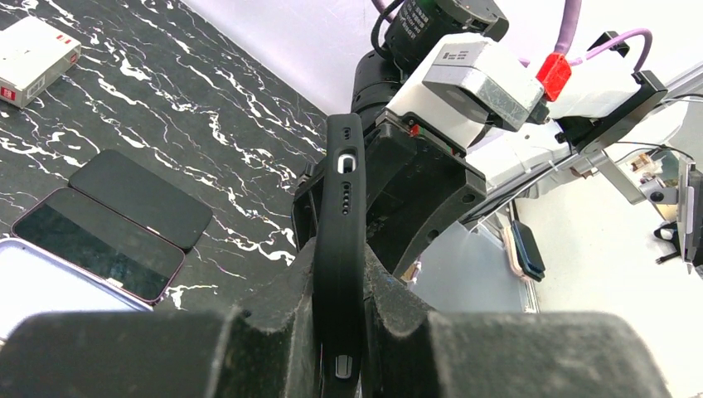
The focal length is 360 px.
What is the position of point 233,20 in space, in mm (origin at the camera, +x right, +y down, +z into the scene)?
(-222, -362, 707)

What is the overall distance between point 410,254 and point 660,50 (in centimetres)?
71.4

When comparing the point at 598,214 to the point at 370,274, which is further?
the point at 598,214

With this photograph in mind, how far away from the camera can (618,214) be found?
2.288 meters

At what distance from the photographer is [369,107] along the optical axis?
0.820 ft

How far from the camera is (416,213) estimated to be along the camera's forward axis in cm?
22.5

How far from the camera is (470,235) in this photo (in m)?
0.887

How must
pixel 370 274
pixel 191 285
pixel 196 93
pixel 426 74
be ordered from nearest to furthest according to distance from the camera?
pixel 370 274 < pixel 426 74 < pixel 191 285 < pixel 196 93

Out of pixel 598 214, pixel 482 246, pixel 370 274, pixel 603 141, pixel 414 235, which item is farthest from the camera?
pixel 598 214

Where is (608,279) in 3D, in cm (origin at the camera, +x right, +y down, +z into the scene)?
(157.0, 46.1, 210.7)

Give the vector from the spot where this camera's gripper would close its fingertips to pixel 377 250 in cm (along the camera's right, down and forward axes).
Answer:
(2.4, 1.4, 9.0)

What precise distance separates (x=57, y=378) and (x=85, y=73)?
1.857 ft

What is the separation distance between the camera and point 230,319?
3.4 centimetres

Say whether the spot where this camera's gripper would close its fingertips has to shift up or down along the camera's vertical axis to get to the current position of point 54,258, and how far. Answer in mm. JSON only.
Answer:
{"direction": "down", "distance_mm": 35}

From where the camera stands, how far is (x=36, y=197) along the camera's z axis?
0.356 meters

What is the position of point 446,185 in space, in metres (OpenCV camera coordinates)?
(0.061, -0.010, 0.216)

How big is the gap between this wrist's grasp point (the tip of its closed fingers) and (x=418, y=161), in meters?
0.084

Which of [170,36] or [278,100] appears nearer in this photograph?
[170,36]

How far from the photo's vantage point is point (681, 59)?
0.625m

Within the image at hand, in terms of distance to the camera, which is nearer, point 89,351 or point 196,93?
point 89,351

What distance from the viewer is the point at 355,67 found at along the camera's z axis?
72.9 centimetres

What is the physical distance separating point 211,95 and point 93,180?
25.0 cm

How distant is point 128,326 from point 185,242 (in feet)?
1.408

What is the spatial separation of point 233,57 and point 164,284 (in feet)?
1.527

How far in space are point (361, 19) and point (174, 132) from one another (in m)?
0.399

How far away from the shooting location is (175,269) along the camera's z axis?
40.1 centimetres

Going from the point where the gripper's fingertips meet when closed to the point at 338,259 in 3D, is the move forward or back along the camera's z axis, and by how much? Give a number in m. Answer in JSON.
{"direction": "back", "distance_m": 0.059}
